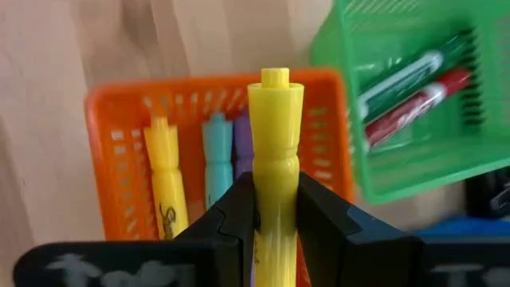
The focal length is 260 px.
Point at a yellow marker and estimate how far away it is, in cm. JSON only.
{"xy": [275, 96], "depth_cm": 8.1}
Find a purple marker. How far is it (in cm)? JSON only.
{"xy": [243, 143], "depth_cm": 14.9}
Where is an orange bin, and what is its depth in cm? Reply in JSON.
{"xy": [123, 104], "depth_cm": 10.9}
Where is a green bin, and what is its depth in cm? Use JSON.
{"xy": [376, 32], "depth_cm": 18.6}
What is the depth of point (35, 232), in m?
0.142
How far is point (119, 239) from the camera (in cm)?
10.5
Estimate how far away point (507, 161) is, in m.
0.154
